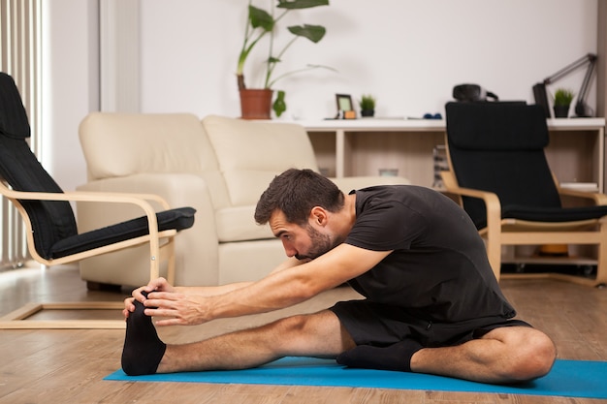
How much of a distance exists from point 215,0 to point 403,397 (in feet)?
14.5

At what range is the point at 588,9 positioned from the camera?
18.6 ft

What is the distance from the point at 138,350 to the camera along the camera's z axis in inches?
94.1

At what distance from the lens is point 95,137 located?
4246 millimetres

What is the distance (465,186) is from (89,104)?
95.8 inches

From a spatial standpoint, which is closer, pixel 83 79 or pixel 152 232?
pixel 152 232

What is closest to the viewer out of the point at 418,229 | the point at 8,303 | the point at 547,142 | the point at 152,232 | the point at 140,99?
the point at 418,229

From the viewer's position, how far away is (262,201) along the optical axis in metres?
2.24

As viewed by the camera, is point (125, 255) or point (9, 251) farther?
point (9, 251)

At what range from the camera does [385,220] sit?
2.16 metres

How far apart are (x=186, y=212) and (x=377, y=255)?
4.99 ft

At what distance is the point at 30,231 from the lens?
136 inches

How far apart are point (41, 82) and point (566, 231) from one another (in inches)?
131

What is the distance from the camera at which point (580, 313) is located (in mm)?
3680

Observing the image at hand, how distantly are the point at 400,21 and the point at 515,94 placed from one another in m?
0.91

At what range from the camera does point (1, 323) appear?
332 centimetres

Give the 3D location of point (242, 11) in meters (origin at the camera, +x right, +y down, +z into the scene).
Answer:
(-0.42, -1.33, 6.06)

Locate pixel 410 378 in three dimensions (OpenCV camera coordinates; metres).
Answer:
(0.29, 0.48, 2.39)

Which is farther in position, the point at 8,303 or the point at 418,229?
the point at 8,303

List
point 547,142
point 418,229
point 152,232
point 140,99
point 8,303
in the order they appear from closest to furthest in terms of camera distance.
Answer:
point 418,229, point 152,232, point 8,303, point 547,142, point 140,99

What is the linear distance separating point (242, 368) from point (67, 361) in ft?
1.93

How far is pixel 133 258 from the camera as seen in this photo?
410 centimetres

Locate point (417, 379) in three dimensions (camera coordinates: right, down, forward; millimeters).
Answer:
(311, 484, 2375)
